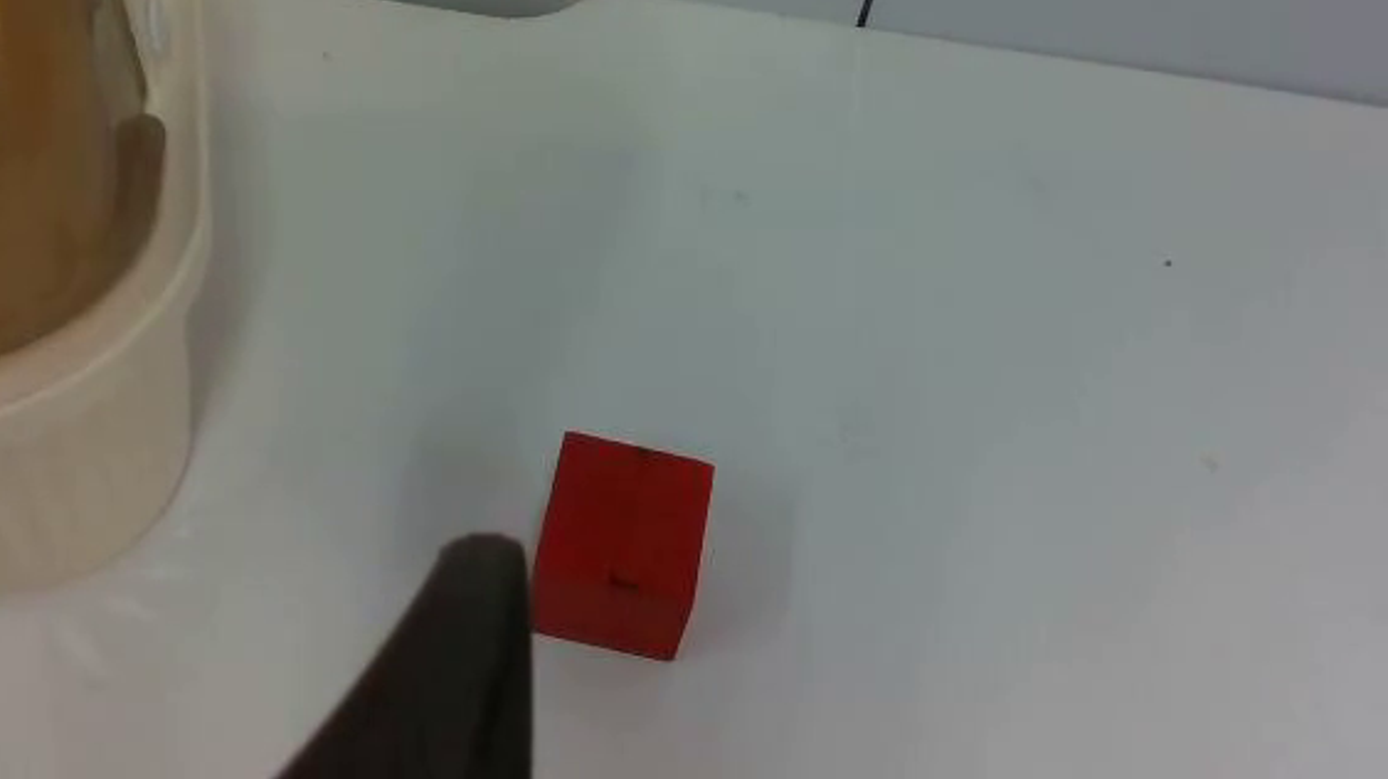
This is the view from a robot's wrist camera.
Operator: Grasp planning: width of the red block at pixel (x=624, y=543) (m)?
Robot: Around 0.050 m
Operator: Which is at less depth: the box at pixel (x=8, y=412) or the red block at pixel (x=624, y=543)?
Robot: The box
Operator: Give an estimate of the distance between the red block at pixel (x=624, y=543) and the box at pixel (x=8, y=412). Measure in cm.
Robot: Around 18.5 cm
